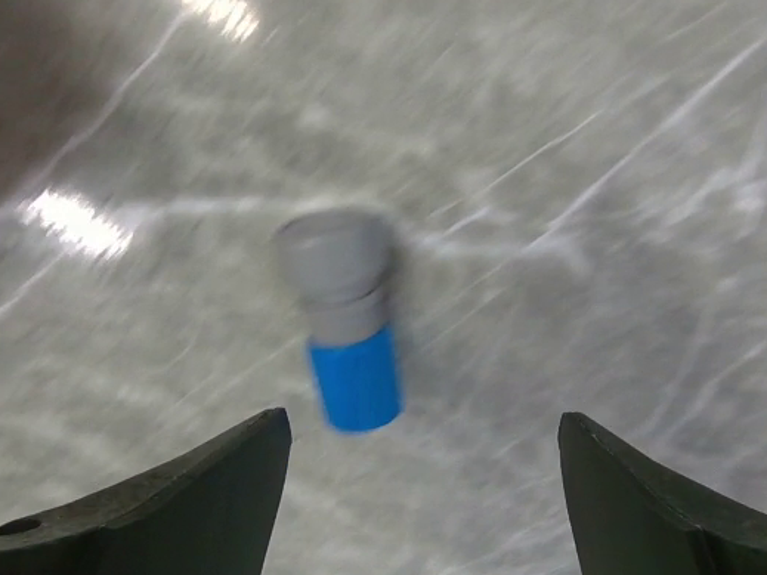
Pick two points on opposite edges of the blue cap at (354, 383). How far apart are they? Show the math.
True size ~ 2.5 cm
Edges: (319, 391), (396, 374)
Apparent size = sqrt((396 - 319)**2 + (391 - 374)**2) = 79 px
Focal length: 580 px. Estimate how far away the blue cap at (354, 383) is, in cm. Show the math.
Depth = focal length * true size / apparent size = 580 * 2.5 / 79 = 18.4 cm
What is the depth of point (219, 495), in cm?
10.5
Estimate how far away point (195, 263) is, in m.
0.190
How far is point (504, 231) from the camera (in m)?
0.197
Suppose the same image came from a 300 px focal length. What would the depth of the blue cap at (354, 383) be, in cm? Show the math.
Depth = focal length * true size / apparent size = 300 * 2.5 / 79 = 9.5 cm
